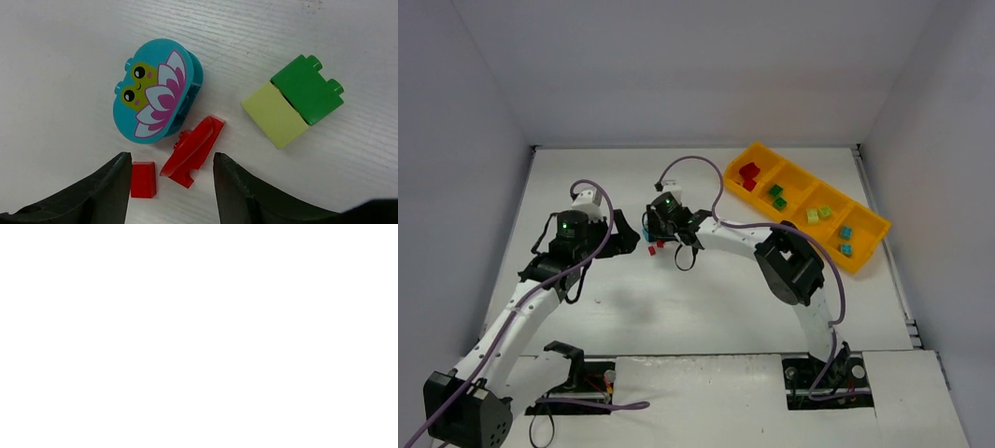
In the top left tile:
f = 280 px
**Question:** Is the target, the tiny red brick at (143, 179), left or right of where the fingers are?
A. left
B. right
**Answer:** A

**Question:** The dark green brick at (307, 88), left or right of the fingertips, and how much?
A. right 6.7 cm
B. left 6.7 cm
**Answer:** A

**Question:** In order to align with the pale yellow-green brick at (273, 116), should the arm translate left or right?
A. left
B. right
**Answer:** B

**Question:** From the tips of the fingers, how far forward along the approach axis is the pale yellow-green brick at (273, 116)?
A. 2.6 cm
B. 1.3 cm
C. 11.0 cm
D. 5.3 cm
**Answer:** B

